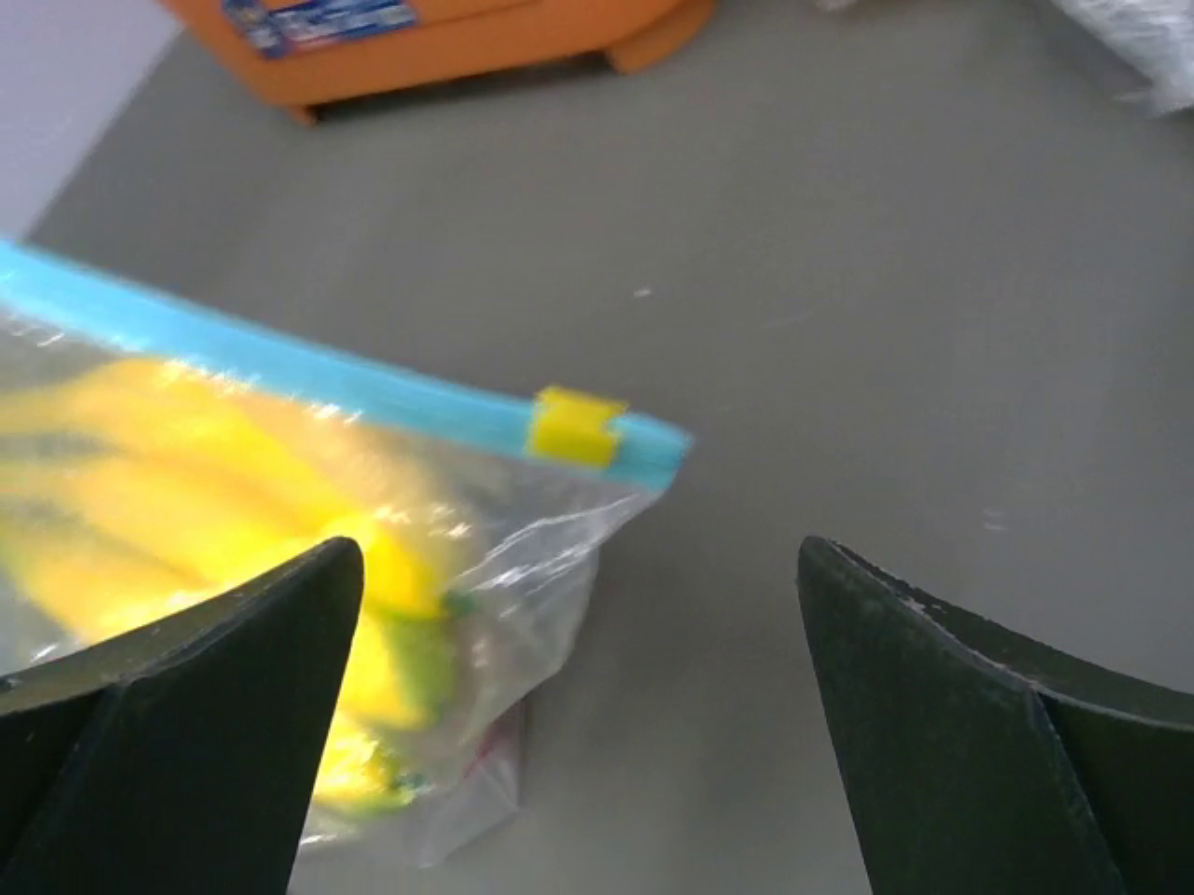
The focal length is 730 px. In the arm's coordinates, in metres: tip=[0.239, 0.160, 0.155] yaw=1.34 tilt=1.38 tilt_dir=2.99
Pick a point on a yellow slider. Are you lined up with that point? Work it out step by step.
Yellow slider: pixel (575, 426)
Spot straight below the gripper: (722, 680)
Gap right in the image ~ 0.020 m (measured in the arm's xy plane; from this camera angle, the point appears left of the landing spot)
Gap up in the image ~ -0.001 m
Image right, in the arm's axes = (cos(yaw), sin(yaw)) = (cos(1.34), sin(1.34)) = (0.229, 0.973)
Image up, in the arm's axes = (-sin(yaw), cos(yaw)) = (-0.973, 0.229)
Move = gap right * image right + gap up * image up = 0.020 * (0.229, 0.973) + (-0.001) * (-0.973, 0.229) = (0.006, 0.019) m
Goal = tip + move = (0.239, 0.160) + (0.006, 0.019) = (0.245, 0.179) m
Length of the move = sqrt(0.006**2 + 0.019**2) = 0.01992 m
Lined up (within 0.02 m)? 0.01992 < 0.02, so yes
